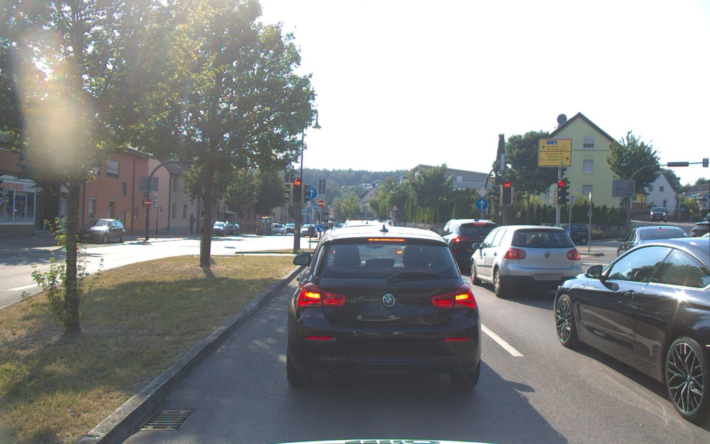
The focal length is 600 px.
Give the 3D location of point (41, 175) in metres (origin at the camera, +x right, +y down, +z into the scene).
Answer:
(-16.43, -2.10, 30.71)

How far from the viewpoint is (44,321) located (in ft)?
26.1

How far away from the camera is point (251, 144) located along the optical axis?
1583 cm

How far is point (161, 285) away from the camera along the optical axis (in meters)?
12.9

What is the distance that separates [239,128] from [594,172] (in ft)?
202

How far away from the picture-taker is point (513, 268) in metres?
12.0

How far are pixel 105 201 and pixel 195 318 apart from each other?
42.4 m

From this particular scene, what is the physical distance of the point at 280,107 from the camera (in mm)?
16111

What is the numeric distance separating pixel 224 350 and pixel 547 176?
48.7m

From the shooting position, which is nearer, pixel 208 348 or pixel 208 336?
pixel 208 348

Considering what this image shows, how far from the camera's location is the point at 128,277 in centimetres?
1421

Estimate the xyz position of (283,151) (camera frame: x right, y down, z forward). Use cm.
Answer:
(-214, -176, 1657)

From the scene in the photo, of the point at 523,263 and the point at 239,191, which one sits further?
the point at 239,191

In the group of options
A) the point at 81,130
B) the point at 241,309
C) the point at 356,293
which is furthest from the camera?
the point at 241,309

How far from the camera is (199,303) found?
994 centimetres

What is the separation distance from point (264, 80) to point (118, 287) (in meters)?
6.02

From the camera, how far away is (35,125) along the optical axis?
6.36 meters

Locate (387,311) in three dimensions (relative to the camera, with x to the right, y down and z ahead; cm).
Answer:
(22, 71, 482)

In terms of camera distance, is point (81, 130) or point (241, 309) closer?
point (81, 130)

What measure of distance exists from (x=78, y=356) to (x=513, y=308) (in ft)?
24.6

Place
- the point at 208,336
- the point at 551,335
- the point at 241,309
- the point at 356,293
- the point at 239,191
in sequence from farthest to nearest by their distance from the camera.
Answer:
the point at 239,191
the point at 241,309
the point at 551,335
the point at 208,336
the point at 356,293

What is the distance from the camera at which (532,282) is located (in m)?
12.0

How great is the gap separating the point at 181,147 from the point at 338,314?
38.9ft
